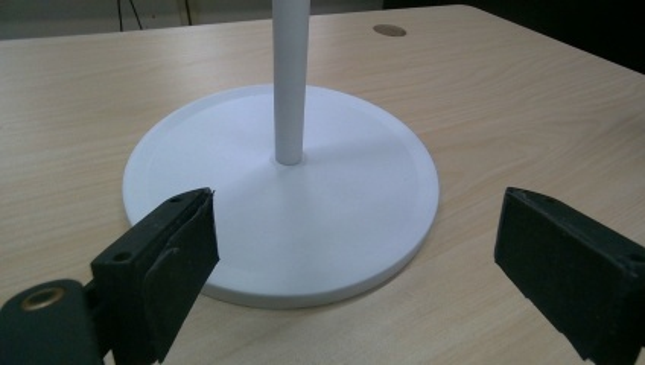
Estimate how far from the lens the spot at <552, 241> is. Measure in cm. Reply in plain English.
The camera is separated from the spot at <552, 241> by 7.5 centimetres.
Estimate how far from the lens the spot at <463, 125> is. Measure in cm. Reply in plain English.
The camera is separated from the spot at <463, 125> by 31.0 centimetres.
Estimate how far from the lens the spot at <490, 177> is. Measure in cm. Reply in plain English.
The camera is separated from the spot at <490, 177> by 25.9 centimetres.
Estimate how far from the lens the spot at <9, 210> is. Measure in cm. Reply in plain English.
The camera is separated from the spot at <9, 210> by 19.9 centimetres.
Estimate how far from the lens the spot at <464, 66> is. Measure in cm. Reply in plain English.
The camera is separated from the spot at <464, 66> by 40.9 centimetres.
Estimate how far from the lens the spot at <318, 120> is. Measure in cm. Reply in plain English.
The camera is separated from the spot at <318, 120> by 27.3 centimetres.
